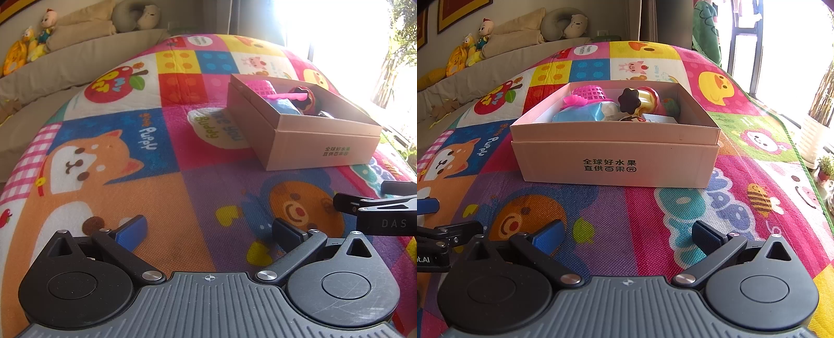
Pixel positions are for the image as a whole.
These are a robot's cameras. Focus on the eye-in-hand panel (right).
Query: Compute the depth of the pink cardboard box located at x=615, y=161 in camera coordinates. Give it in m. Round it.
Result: 0.17 m from the camera.
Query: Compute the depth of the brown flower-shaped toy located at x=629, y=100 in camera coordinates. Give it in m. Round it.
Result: 0.26 m from the camera.
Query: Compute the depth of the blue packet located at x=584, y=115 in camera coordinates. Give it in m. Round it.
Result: 0.23 m from the camera.
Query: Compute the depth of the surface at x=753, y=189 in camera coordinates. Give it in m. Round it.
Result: 0.19 m from the camera.
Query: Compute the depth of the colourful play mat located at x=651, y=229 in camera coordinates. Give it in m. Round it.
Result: 0.15 m from the camera.
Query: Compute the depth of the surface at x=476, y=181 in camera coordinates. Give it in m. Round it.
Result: 0.20 m from the camera.
